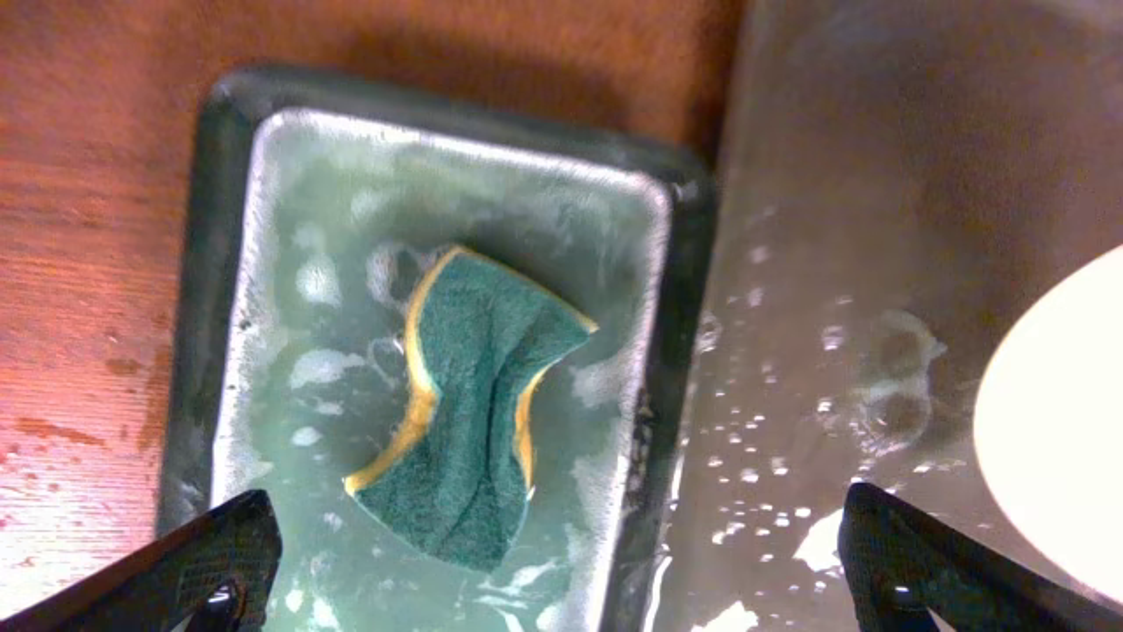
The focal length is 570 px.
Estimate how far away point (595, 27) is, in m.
0.250
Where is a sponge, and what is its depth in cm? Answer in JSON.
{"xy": [493, 327], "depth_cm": 22.2}
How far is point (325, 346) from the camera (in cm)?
23.6
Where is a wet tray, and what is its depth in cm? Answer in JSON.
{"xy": [357, 174], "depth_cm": 23.1}
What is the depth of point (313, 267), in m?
0.232
